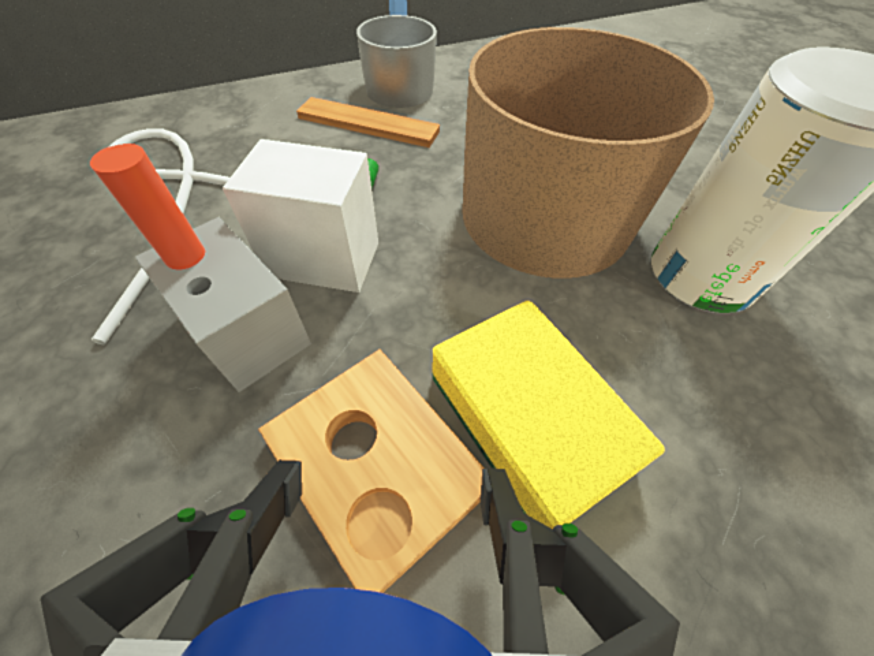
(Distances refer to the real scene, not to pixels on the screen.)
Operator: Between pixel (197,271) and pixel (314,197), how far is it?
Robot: about 6.7 cm
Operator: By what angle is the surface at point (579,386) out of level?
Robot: about 0 deg
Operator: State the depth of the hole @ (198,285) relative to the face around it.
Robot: about 0.9 cm
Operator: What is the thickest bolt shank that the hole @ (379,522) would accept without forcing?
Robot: about 2.7 cm
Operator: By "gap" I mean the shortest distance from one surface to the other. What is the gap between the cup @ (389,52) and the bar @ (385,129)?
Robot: about 2.2 cm
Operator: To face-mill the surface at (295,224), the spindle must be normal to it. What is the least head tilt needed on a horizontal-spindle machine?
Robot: about 0 deg
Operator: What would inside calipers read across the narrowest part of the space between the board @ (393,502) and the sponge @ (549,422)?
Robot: about 0.5 cm
